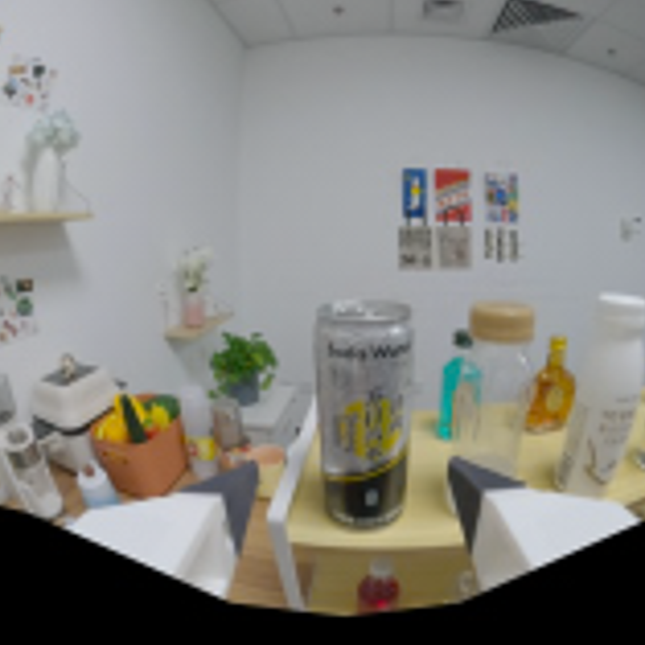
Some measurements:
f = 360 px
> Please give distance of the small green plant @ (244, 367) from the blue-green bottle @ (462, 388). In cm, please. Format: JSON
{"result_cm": 128.8}
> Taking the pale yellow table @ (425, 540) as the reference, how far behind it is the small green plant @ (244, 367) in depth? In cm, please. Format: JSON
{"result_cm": 122.4}
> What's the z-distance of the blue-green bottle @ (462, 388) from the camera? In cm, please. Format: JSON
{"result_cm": 19.7}
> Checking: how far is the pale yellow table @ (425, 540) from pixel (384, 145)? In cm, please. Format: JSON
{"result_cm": 196.3}
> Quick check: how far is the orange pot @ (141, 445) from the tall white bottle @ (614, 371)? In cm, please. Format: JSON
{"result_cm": 70.7}
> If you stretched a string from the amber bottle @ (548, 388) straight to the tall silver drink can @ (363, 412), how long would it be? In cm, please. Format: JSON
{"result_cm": 21.4}
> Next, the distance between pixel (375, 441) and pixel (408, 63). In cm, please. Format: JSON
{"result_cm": 218.5}
